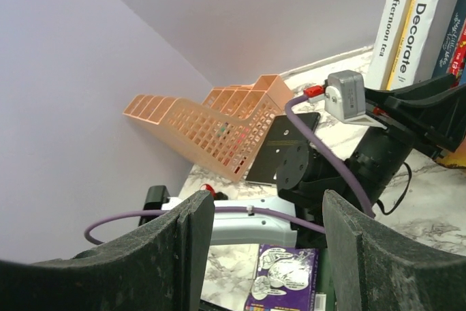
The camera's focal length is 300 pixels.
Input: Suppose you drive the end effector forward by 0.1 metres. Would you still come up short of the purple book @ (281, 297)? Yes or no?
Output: no
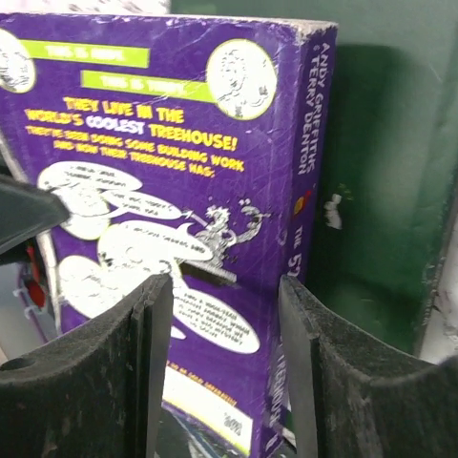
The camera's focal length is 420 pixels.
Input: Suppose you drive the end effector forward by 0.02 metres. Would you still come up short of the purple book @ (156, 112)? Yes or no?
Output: yes
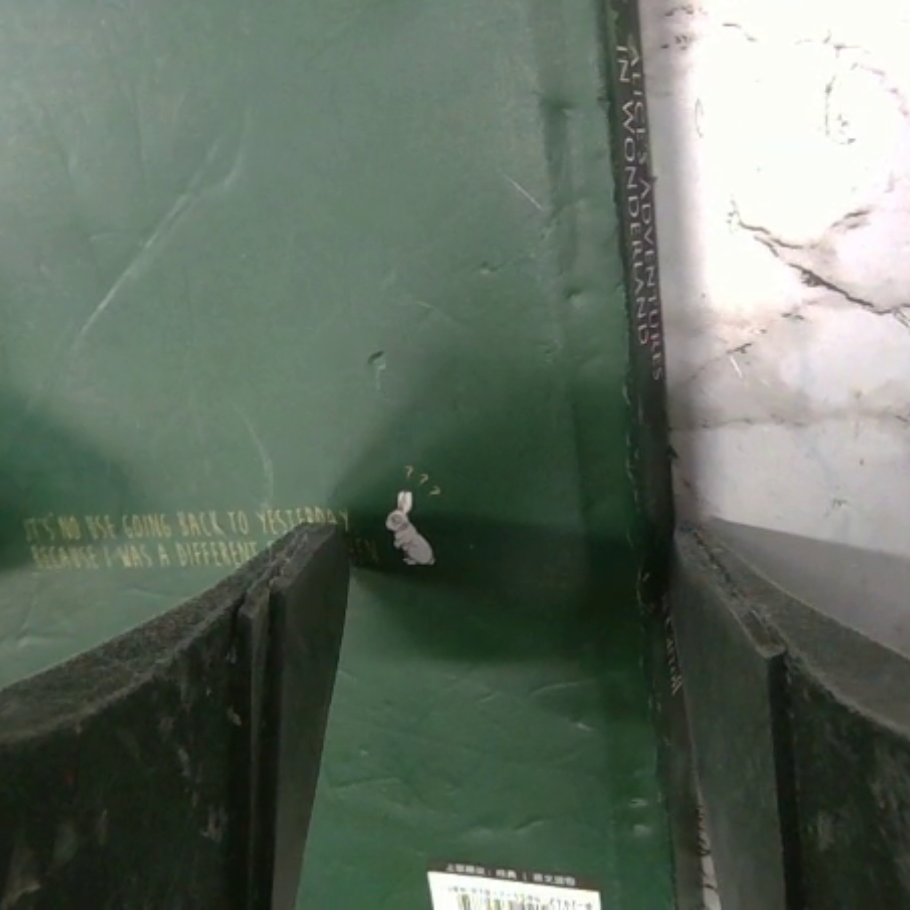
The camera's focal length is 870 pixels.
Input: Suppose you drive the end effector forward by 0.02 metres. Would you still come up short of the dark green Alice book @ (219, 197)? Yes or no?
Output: yes
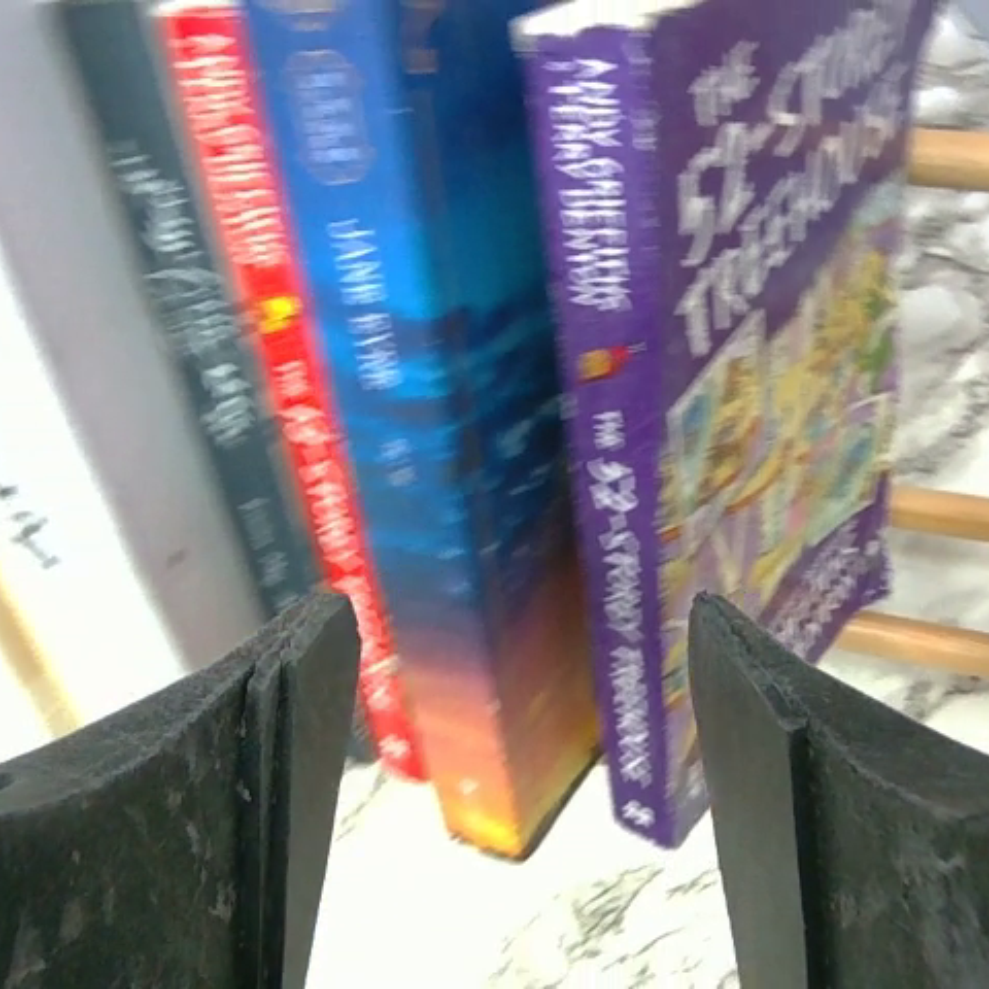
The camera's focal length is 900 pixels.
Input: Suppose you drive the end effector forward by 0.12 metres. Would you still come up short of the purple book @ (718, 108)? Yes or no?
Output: no
